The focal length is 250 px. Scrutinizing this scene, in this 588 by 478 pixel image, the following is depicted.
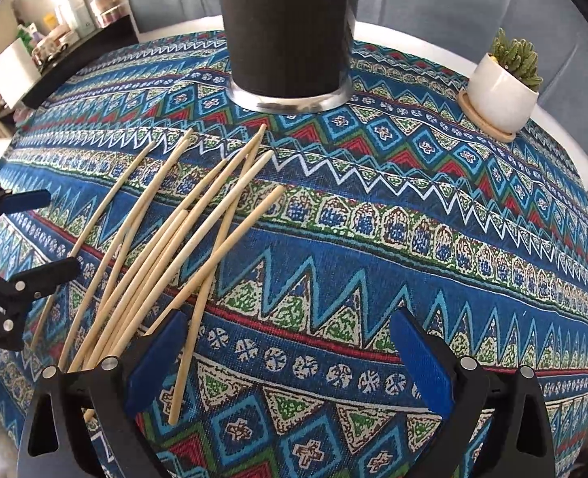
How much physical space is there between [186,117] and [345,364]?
0.21 metres

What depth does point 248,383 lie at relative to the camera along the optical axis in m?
0.10

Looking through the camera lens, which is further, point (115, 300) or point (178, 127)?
point (178, 127)

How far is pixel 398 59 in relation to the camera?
23.8cm

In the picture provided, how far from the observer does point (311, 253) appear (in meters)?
0.13

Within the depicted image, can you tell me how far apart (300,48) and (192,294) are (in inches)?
6.63

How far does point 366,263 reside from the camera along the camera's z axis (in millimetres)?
126

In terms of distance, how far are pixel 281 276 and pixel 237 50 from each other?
6.45 inches

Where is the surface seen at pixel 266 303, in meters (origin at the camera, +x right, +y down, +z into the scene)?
(-0.013, 0.031, 0.117)

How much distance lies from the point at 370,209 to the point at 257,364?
0.337ft

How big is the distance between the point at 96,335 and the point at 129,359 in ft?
0.23

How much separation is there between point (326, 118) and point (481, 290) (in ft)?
0.53

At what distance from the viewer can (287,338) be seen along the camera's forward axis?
110 mm

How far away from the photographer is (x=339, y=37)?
0.430 ft

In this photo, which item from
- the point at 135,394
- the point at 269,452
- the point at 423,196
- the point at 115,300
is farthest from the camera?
the point at 423,196

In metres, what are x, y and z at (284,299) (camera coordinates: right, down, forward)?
(-0.004, 0.029, 0.118)

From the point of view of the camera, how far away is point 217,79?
0.21 m

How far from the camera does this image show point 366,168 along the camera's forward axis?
6.02 inches

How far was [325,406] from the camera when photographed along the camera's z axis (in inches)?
3.76

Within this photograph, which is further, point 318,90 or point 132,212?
point 318,90

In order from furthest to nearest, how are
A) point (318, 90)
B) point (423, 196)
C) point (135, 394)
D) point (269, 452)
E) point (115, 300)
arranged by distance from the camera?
point (318, 90) > point (423, 196) > point (115, 300) > point (269, 452) > point (135, 394)

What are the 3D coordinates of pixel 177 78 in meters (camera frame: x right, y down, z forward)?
(-0.130, -0.182, 0.216)

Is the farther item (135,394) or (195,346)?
(195,346)
